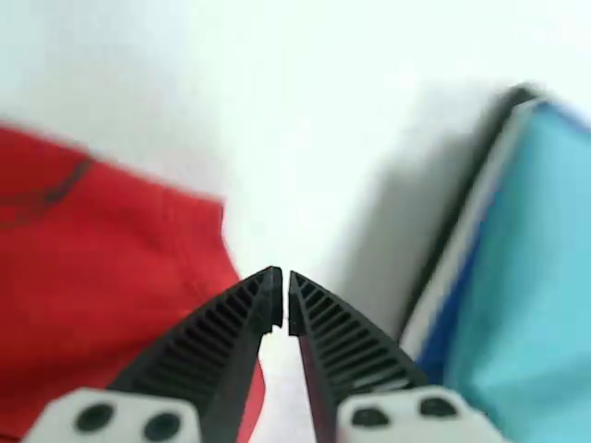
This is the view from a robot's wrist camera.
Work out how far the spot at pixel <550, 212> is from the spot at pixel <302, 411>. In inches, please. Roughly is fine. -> 5 inches.
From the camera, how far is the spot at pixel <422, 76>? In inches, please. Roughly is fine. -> 8 inches.
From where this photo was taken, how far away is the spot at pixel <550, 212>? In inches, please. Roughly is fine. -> 5 inches.
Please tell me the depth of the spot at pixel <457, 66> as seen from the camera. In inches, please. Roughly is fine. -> 8 inches.
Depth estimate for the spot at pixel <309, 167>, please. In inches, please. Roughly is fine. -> 7 inches.
